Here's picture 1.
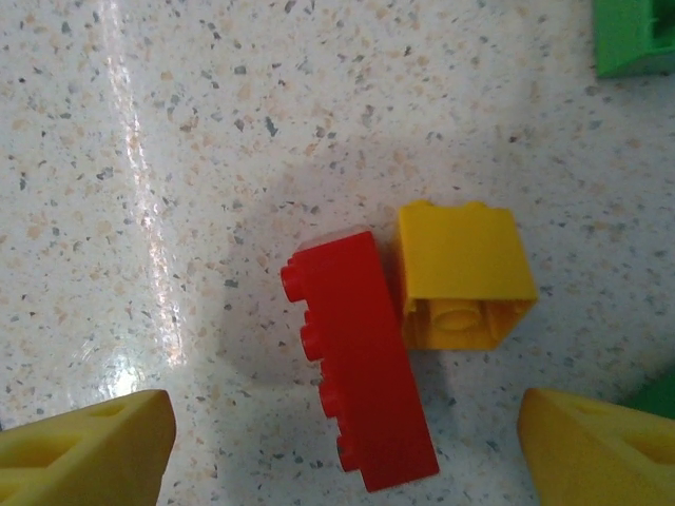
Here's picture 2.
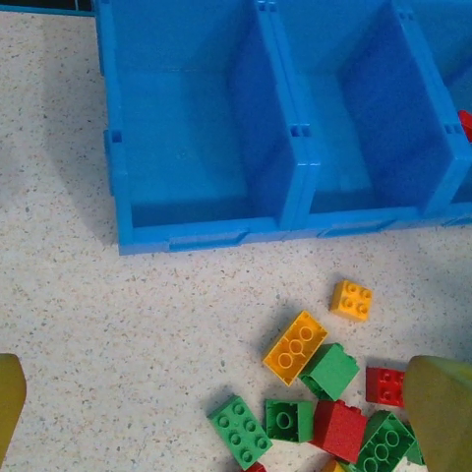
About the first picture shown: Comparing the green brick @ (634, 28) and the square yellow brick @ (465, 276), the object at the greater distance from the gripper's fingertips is the green brick.
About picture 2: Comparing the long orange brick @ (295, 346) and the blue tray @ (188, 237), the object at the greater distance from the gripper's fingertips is the long orange brick.
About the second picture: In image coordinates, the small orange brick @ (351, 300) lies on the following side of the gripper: right.
